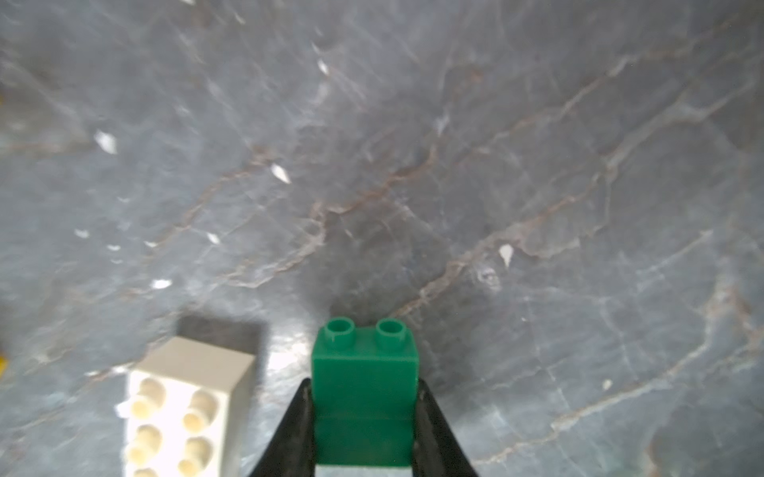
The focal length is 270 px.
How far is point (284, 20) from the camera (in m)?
0.082
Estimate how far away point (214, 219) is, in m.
0.094
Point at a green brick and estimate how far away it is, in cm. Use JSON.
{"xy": [364, 360], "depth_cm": 7.6}
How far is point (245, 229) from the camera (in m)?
0.094
